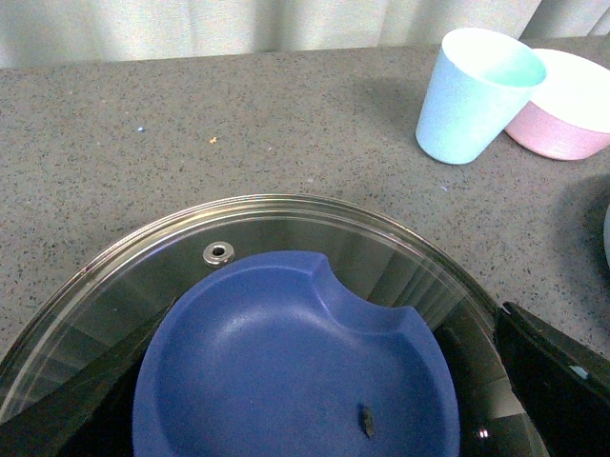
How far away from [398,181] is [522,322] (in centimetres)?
21.6

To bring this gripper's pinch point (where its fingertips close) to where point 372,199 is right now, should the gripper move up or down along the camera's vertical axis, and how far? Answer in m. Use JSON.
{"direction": "up", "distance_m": 0.047}

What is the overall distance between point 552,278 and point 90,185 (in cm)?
32.0

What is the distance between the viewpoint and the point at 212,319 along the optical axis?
82 mm

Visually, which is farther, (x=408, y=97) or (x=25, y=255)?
(x=408, y=97)

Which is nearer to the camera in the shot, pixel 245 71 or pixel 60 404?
pixel 60 404

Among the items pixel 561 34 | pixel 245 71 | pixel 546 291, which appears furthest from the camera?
pixel 561 34

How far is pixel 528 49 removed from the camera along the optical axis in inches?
10.89

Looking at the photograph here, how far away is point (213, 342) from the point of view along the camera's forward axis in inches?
3.21

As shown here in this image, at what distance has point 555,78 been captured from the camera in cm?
38.2

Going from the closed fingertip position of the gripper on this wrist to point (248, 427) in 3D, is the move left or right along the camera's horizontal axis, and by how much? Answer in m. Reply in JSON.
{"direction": "left", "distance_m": 0.020}

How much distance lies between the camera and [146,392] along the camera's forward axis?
6.8 centimetres

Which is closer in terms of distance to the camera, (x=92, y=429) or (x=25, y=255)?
(x=92, y=429)

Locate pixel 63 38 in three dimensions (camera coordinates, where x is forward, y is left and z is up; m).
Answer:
(0.328, 0.210, 0.170)

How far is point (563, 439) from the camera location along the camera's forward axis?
77 millimetres

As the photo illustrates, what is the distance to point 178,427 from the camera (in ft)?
0.22

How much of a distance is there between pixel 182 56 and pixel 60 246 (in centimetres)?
22.0

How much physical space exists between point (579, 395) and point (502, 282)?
19.6cm

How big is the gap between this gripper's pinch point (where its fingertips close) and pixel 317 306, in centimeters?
1.6

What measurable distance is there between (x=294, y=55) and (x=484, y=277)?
11.05 inches

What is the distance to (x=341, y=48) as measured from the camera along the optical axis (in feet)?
1.34

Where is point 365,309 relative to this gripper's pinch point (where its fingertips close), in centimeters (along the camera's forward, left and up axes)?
(-1.4, -0.5, 0.4)

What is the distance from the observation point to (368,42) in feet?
1.36

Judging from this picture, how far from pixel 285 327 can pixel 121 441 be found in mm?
38

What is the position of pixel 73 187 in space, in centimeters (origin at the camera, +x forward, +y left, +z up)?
(25.0, 15.3, 3.1)

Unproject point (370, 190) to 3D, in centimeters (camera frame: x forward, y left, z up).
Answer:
(28.4, -4.9, 3.2)

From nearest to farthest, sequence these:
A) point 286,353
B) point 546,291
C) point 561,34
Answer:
point 286,353 → point 546,291 → point 561,34
